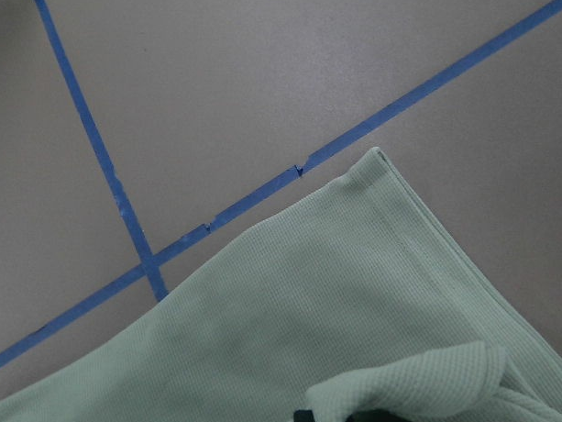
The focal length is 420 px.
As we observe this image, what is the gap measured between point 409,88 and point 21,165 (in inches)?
12.87

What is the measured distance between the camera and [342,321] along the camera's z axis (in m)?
0.254

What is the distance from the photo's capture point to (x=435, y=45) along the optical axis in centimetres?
30.6

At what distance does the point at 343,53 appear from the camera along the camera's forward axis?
323 mm

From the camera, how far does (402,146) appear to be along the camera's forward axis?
0.285 metres

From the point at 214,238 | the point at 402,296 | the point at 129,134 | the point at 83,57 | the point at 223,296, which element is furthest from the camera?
the point at 83,57

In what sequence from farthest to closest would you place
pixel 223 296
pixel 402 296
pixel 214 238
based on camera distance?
pixel 214 238 > pixel 223 296 > pixel 402 296

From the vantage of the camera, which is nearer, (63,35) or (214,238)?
(214,238)

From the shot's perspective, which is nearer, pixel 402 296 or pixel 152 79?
pixel 402 296

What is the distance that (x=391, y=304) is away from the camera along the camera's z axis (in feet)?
0.813

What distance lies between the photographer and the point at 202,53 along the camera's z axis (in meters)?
0.360

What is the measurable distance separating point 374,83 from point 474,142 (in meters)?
0.083

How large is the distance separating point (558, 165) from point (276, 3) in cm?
25.1

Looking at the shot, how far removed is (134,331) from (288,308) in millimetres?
106

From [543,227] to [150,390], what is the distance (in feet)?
0.847

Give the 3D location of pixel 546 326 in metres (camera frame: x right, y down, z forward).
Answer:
(0.145, 0.063, 0.229)

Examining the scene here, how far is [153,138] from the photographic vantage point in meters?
0.342

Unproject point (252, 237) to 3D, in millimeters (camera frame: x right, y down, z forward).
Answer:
(-19, 17, 282)

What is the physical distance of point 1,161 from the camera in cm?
37.7

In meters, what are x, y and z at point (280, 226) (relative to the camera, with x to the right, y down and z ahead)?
(-0.001, 0.010, 0.280)

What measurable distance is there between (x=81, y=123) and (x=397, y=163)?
0.882ft

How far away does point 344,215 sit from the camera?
27.5cm

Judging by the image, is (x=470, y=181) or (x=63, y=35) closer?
(x=470, y=181)
